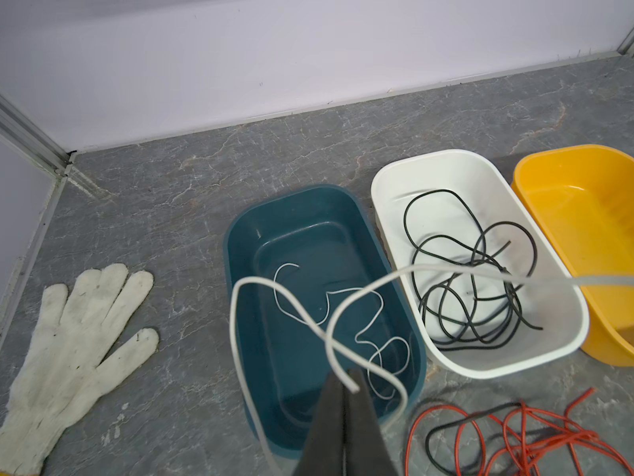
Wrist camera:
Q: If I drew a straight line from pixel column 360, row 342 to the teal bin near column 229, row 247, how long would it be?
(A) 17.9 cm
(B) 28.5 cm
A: (A) 17.9 cm
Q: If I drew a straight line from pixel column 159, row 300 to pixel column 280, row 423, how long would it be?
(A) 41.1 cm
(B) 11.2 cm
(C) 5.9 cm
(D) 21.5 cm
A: (D) 21.5 cm
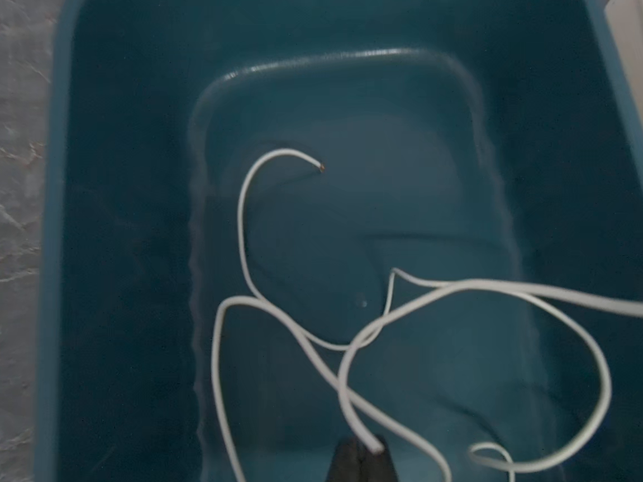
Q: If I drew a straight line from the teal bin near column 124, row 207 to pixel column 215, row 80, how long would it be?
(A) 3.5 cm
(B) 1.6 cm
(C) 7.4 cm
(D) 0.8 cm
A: (C) 7.4 cm
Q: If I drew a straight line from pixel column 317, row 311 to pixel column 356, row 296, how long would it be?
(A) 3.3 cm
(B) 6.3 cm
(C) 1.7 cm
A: (C) 1.7 cm
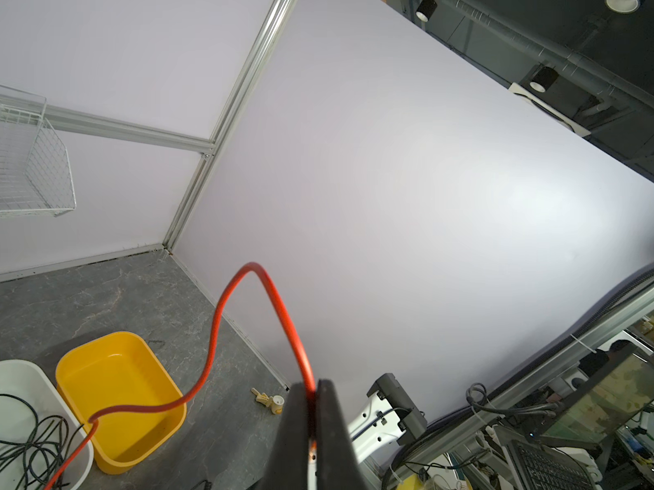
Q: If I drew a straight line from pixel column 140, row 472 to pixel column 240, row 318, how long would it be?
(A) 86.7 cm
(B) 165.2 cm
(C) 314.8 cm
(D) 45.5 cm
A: (D) 45.5 cm
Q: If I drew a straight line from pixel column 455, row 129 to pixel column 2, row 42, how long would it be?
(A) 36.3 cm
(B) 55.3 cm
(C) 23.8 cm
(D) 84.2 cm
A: (D) 84.2 cm
